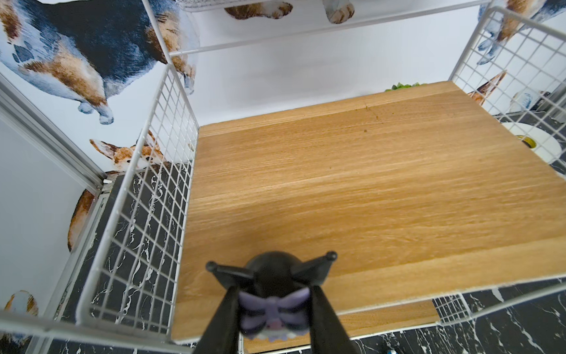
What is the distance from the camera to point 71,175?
499 millimetres

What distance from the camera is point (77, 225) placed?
47.0cm

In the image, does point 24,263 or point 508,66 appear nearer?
point 24,263

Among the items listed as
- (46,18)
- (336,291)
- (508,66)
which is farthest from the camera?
(508,66)

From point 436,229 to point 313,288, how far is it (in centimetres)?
11.5

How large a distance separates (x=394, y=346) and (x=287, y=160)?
0.310 meters

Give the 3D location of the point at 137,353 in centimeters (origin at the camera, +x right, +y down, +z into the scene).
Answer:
(-22.3, 25.3, 33.0)

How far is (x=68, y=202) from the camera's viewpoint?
48.6 centimetres

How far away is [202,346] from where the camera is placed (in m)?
0.064

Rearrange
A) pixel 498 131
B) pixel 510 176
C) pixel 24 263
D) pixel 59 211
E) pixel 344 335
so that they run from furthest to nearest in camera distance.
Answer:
pixel 59 211 → pixel 24 263 → pixel 498 131 → pixel 510 176 → pixel 344 335

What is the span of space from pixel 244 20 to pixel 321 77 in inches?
6.98

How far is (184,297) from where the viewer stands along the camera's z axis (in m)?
0.142

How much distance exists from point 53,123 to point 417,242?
2.092ft

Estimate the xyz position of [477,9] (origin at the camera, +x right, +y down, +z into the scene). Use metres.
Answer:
(0.350, -0.281, 0.401)

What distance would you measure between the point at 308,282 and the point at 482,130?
0.222 meters

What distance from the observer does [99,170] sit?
1.762 feet

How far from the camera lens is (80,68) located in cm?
36.3

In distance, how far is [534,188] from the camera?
0.169 metres

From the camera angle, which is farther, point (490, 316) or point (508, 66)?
point (508, 66)

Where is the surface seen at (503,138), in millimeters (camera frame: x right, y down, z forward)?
(194, -32, 198)

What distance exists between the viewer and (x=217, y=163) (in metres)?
0.207

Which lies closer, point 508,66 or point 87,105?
point 87,105

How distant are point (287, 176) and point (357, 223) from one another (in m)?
0.068
